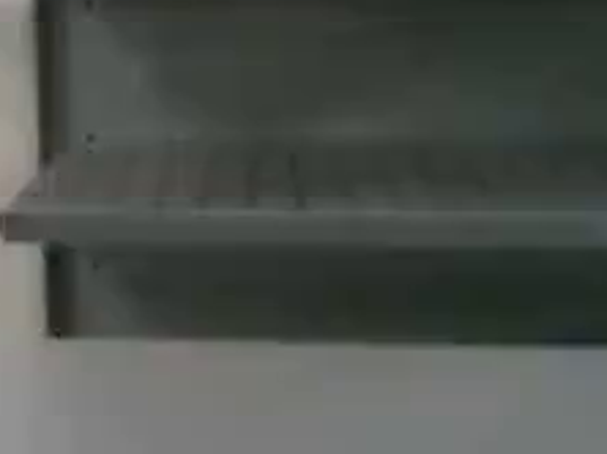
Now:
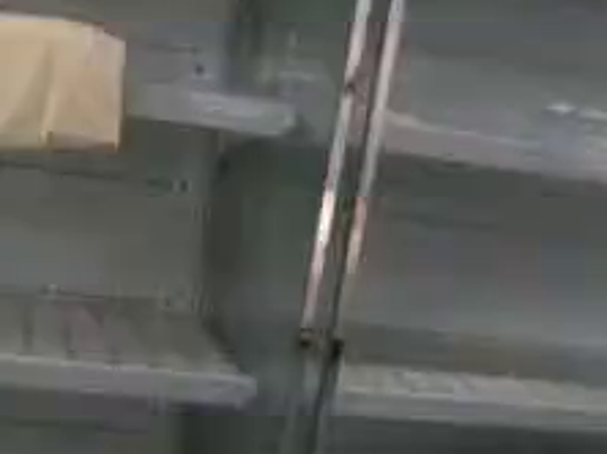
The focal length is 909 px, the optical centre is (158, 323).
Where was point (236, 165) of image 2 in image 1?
out of view
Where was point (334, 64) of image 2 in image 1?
out of view
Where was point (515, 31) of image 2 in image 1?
out of view
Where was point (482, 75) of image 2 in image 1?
out of view
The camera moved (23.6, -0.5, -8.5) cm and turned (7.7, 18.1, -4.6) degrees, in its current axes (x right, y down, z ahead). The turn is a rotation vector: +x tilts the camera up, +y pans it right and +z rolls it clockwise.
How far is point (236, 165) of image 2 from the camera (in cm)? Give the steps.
Match in image 1: out of view, so can't triangulate
Estimated depth ≈ 145.5 cm
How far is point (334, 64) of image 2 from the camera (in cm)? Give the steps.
Match in image 1: out of view, so can't triangulate
Estimated depth ≈ 109.2 cm
